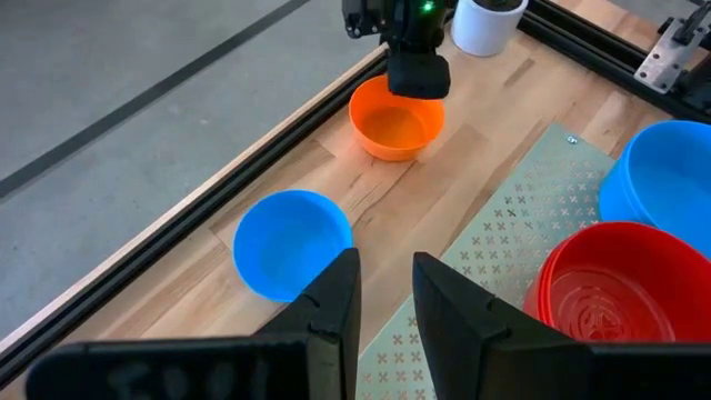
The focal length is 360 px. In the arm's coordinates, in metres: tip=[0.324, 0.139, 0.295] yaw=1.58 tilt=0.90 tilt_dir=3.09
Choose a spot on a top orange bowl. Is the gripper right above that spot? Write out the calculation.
Top orange bowl: at (398, 122)
Spot straight below the gripper: (346, 374)
Offset right in the image ≈ 0.063 m
Offset up in the image ≈ 0.309 m
Image right, in the arm's axes = (cos(yaw), sin(yaw)) = (cos(1.58), sin(1.58)) = (-0.009, 1.000)
Image up, in the arm's axes = (-sin(yaw), cos(yaw)) = (-1.000, -0.009)
Move = offset right · image right + offset up · image up = 0.063 · (-0.009, 1.000) + 0.309 · (-1.000, -0.009) = (-0.310, 0.060) m
New position = tip + move = (0.324, 0.139) + (-0.310, 0.060) = (0.014, 0.199) m
Distance to move = √((-0.310)² + 0.060²) = 0.316 m
Lined up (within 0.02 m)? 0.316 ≥ 0.02, so no
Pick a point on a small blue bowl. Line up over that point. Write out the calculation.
Small blue bowl: at (292, 235)
Spot straight below the gripper: (346, 374)
Offset right in the image ≈ -0.065 m
Offset up in the image ≈ 0.143 m
Image right, in the arm's axes = (cos(yaw), sin(yaw)) = (cos(1.58), sin(1.58)) = (-0.009, 1.000)
Image up, in the arm's axes = (-sin(yaw), cos(yaw)) = (-1.000, -0.009)
Move = offset right · image right + offset up · image up = -0.065 · (-0.009, 1.000) + 0.143 · (-1.000, -0.009) = (-0.142, -0.066) m
New position = tip + move = (0.324, 0.139) + (-0.142, -0.066) = (0.182, 0.073) m
Distance to move = √((-0.142)² + (-0.066)²) = 0.157 m
Lined up before the move (within 0.02 m)? 0.157 ≥ 0.02, so no
